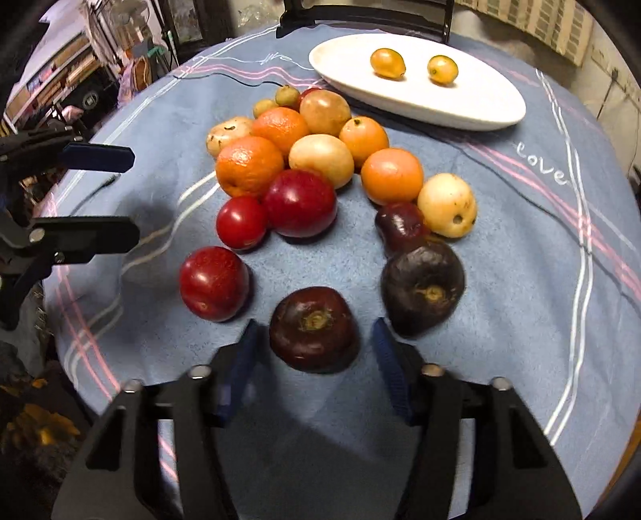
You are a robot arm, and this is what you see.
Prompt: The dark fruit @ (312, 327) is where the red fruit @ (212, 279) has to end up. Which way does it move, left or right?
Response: right

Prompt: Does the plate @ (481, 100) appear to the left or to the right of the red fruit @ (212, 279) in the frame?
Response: right

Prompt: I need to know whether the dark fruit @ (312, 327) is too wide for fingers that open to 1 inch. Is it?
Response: yep

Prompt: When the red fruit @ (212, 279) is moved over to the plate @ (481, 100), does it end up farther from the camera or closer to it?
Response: farther

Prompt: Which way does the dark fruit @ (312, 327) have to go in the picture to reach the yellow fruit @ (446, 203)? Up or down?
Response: up

